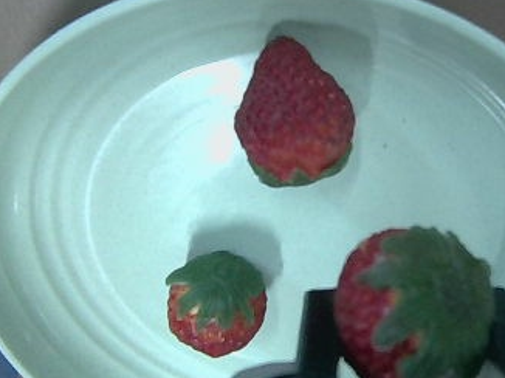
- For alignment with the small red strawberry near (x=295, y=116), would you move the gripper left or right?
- Left.
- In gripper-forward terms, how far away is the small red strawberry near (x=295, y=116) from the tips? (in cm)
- Roughly 2.8 centimetres.
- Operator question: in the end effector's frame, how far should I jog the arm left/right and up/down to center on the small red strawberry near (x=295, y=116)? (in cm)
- 2.8 centimetres left; 4.2 centimetres up.
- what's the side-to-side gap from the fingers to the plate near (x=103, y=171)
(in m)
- 0.088 metres left.
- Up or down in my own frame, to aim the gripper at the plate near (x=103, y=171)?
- Up.
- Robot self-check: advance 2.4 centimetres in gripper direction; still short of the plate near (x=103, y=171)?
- Yes.
